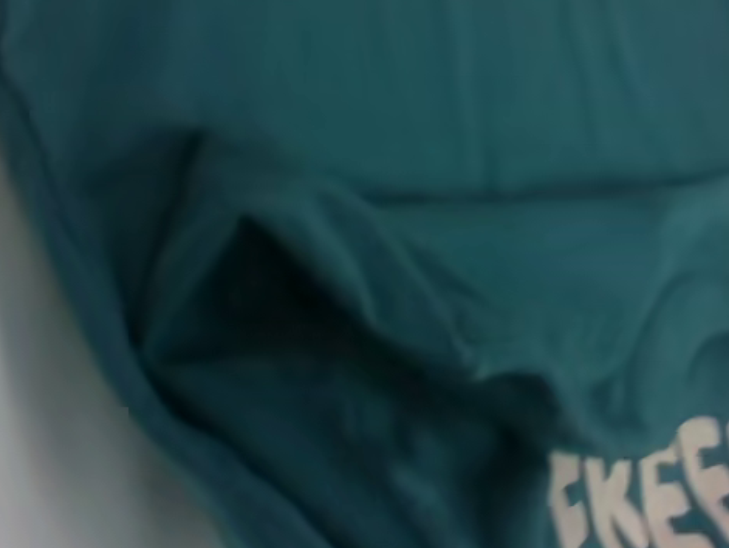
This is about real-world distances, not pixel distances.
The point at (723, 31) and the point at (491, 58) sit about 9.2 in from each other.
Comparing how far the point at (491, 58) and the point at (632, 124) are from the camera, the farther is the point at (632, 124).
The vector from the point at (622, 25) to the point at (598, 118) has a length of 2.5 in.
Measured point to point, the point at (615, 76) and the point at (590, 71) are 0.8 in apart.
